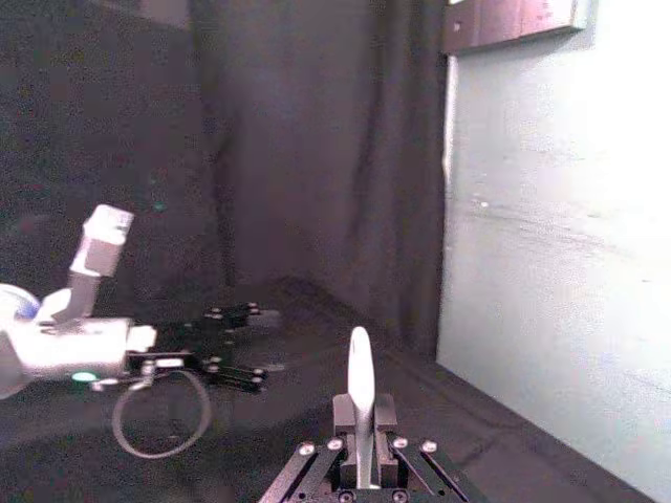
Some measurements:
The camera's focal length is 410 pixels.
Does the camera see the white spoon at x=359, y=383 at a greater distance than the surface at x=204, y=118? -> No.
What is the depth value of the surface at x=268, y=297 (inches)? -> 32.8 inches.
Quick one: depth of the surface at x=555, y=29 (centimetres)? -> 62.9 centimetres.
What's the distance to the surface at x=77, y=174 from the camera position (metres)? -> 0.711 metres.
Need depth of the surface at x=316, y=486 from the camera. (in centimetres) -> 11.0 centimetres.
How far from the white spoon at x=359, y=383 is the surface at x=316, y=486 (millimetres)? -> 46 millimetres.
